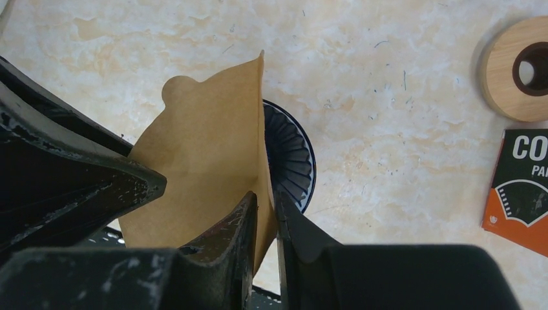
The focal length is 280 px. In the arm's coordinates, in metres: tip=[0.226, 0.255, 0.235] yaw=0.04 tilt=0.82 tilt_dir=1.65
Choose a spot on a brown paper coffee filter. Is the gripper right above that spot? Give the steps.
Brown paper coffee filter: at (200, 144)
Going straight down, the gripper lands at: (277, 163)
Offset right in the picture: about -0.032 m
Offset up in the picture: about 0.026 m
Picture right, in the arm's axes = (cos(yaw), sin(yaw)) = (cos(0.04), sin(0.04)) = (0.999, 0.040)
Picture up, in the arm's axes = (-sin(yaw), cos(yaw)) = (-0.040, 0.999)
Move = offset right * picture right + offset up * picture up = -0.032 * (0.999, 0.040) + 0.026 * (-0.040, 0.999) = (-0.033, 0.025) m
Target = tip + move = (0.226, 0.255) + (-0.033, 0.025) = (0.193, 0.280) m
Length of the move = sqrt((-0.033)^2 + 0.025^2) = 0.041 m
Lined up (within 0.02 m)? 0.041 >= 0.02, so no
